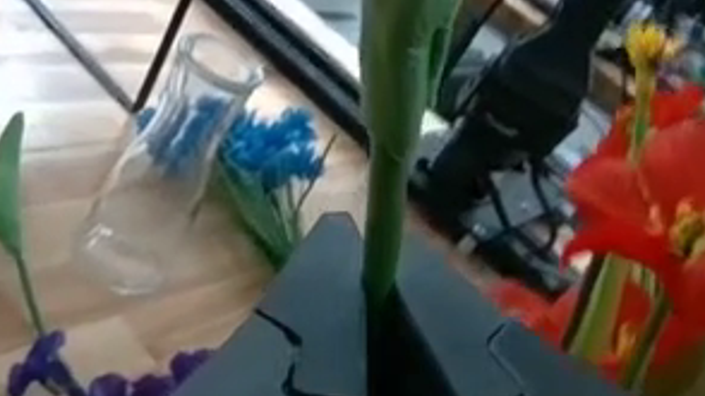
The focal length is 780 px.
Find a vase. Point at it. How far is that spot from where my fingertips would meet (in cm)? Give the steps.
Where the fingertips would meet: pixel (367, 258), depth ≈ 11.0 cm
Vase: pixel (142, 210), depth ≈ 43.3 cm
Ahead = object depth − fingertip depth = 43.3 − 11.0 = 32.3 cm
Right of the fingertips ≈ -9.5 cm
Down from the fingertips ≈ 3.0 cm
Total distance = √(ahead² + right² + down²) = √(32.3² + (-9.5)² + 3.0²) = 33.8 cm
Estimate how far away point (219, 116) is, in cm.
39.8
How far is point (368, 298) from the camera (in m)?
0.082
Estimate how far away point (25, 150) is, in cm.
49.1
